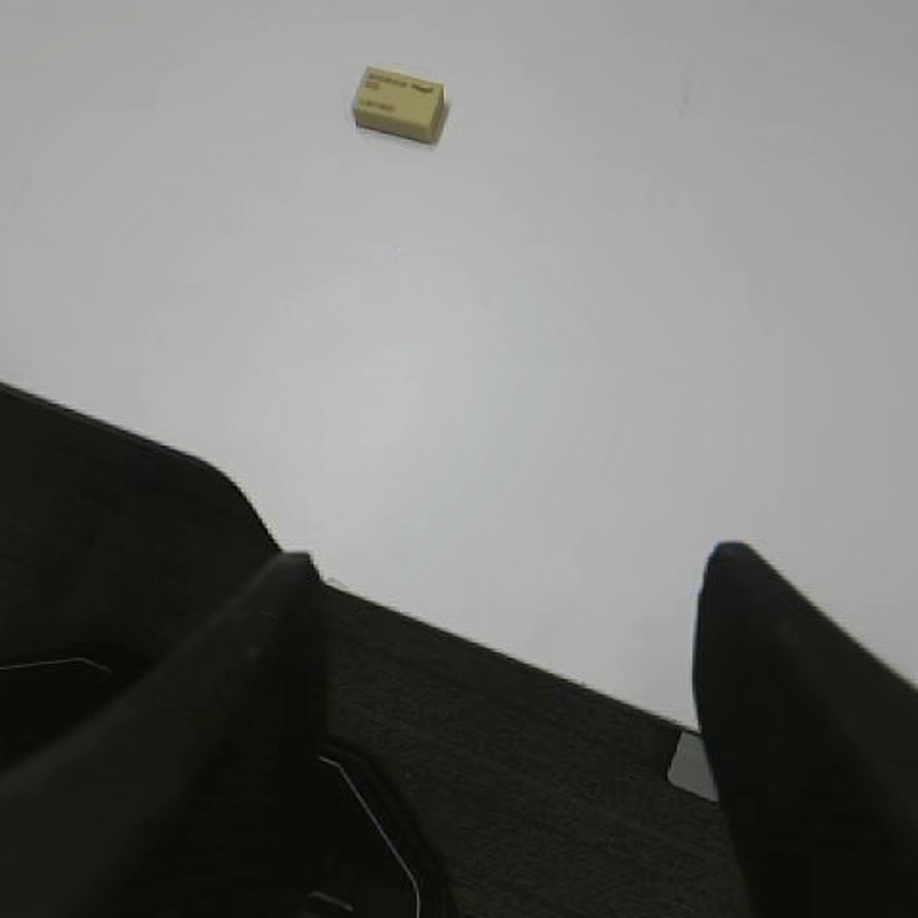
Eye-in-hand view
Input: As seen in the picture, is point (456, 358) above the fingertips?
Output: Yes.
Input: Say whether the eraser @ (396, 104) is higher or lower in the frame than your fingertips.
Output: In the frame, the eraser @ (396, 104) appears higher than the fingertips.
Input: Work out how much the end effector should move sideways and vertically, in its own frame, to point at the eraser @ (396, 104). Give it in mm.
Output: You'd move 41mm to the left and 35mm up.
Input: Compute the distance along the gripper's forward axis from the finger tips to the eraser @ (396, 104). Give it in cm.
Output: It's 28.2cm.
